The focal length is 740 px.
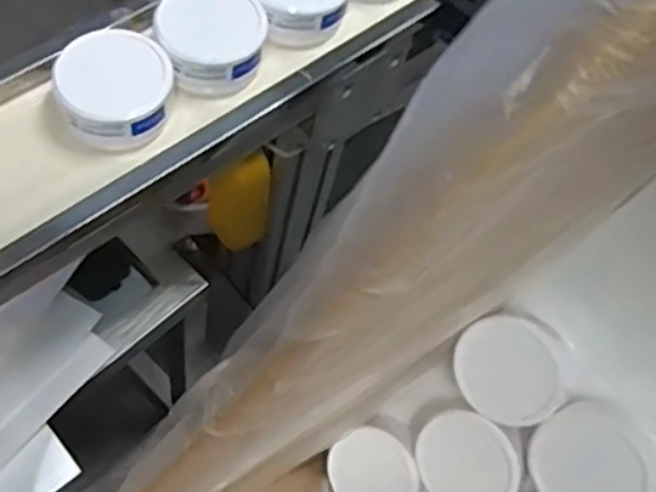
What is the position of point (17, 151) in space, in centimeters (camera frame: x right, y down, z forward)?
(-20.1, -6.2, 45.9)

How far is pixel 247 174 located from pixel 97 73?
0.768 ft

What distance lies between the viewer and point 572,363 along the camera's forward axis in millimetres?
530

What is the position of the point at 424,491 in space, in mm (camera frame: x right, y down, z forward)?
(72, 189, 582)

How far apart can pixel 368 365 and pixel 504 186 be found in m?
0.17

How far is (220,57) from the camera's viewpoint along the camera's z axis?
0.49 metres

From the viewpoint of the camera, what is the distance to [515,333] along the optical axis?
52.5 centimetres

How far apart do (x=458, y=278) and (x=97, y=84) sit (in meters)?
0.25

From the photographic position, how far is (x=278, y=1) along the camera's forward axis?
0.54 metres

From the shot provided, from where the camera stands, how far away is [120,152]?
0.47 m

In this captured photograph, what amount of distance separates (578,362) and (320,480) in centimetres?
21.3

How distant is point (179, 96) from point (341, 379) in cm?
22.3

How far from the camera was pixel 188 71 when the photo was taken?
19.17 inches

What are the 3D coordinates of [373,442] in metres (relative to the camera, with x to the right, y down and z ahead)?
(0.033, 0.154, 0.585)

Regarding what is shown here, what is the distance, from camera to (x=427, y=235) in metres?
0.30

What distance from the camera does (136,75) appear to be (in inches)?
18.11

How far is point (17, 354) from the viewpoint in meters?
0.56
